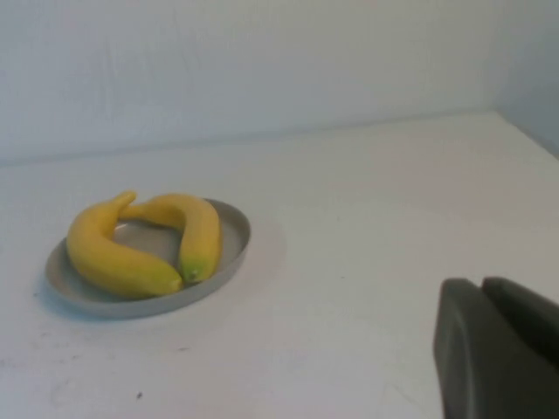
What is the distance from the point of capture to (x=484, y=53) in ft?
2.350

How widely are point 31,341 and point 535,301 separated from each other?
1.212 feet

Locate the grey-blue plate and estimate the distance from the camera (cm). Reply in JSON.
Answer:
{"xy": [231, 253], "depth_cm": 46.5}

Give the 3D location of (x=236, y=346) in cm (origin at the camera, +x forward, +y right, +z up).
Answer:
(37.0, -2.5, -9.2)

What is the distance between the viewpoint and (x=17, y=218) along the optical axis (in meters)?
0.545

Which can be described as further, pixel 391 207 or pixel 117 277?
pixel 391 207

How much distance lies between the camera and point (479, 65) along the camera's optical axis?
723 mm

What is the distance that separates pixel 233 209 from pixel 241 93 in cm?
24.6

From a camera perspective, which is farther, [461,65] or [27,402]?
[461,65]

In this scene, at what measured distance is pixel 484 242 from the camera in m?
0.467

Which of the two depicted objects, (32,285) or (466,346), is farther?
(32,285)

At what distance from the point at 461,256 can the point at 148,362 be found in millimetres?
270

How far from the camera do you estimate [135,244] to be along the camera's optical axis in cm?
48.5

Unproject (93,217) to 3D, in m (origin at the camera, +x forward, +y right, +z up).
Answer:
(0.465, -0.157, -0.002)

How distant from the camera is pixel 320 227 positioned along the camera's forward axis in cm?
50.3

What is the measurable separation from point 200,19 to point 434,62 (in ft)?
1.033

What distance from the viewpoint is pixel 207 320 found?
394mm

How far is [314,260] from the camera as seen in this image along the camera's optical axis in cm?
45.5
